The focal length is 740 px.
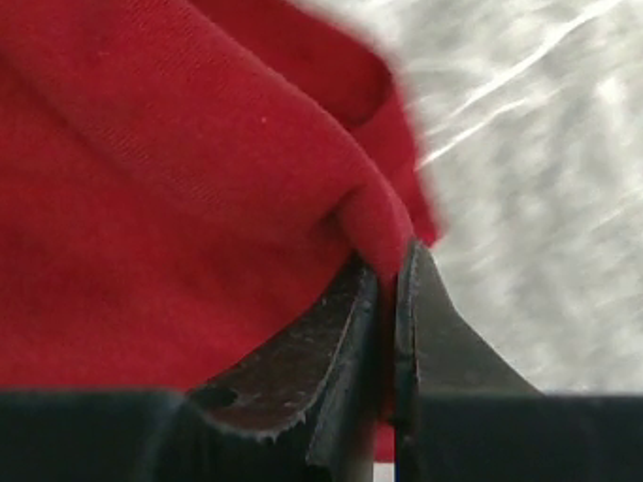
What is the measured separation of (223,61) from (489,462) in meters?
0.14

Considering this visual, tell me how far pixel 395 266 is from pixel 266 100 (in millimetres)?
53

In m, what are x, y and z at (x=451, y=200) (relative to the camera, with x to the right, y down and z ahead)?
(0.042, -0.013, 0.234)

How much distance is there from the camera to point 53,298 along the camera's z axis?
0.647 feet

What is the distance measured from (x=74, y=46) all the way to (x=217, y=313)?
0.253 ft

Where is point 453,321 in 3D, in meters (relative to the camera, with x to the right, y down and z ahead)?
(0.018, 0.011, 0.103)

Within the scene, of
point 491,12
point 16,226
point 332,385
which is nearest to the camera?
point 332,385

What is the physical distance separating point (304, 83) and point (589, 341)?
13.8 cm

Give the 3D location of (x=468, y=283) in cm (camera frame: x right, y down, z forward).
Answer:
(4.8, 1.4, 24.2)

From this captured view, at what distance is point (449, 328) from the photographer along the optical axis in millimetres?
99

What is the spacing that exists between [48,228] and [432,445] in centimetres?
17.3

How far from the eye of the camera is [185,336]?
203mm

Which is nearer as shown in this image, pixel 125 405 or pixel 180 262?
pixel 125 405

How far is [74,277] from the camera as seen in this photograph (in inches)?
7.71

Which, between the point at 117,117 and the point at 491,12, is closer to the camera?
the point at 117,117

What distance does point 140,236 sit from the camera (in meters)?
0.19

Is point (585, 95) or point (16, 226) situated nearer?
point (16, 226)

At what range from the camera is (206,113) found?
162 mm

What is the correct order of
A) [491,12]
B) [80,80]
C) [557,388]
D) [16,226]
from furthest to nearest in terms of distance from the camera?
[557,388] → [491,12] → [16,226] → [80,80]

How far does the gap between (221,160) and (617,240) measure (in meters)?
0.16

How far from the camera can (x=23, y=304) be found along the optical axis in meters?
0.20

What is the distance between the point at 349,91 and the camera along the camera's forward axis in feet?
0.70

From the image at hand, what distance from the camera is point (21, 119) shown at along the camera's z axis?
0.18 metres
